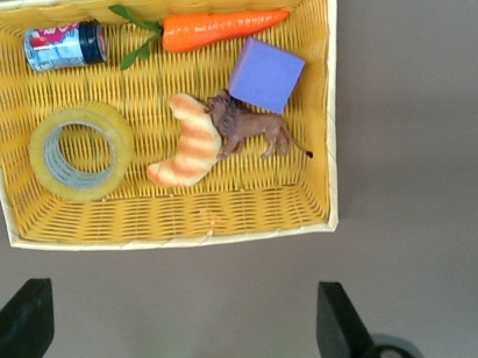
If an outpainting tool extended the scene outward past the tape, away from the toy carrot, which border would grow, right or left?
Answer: Left.
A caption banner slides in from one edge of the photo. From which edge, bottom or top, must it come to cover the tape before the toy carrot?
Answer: Bottom.
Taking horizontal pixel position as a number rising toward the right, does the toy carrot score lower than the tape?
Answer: No.
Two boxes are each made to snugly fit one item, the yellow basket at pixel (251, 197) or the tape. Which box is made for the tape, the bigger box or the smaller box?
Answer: The smaller box.
